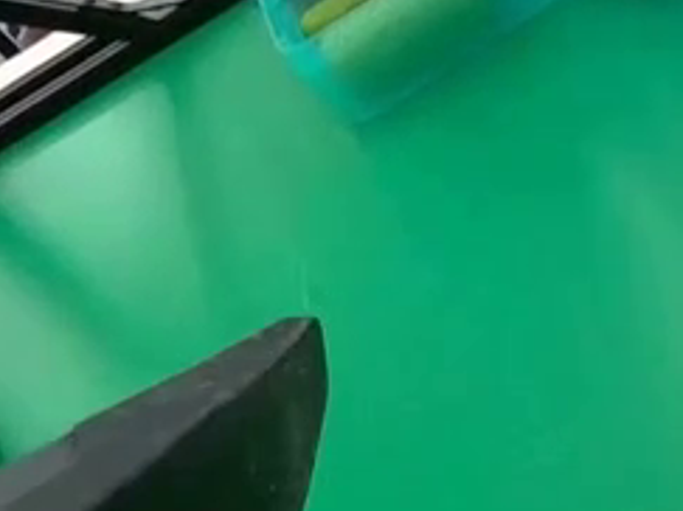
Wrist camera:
For point [192, 220] versus point [487, 270], closer to the camera is point [487, 270].
In the real scene, point [670, 372] and point [358, 15] are separated by 28.9 cm, point to point.
The depth of point [358, 15] is 52.5 cm.
The photo places point [670, 372] at a depth of 33.0 cm.
The estimated depth of point [130, 377] from the camera is 52.2 cm.
Seen from the camera, point [445, 321] lies at a depth of 41.6 cm.
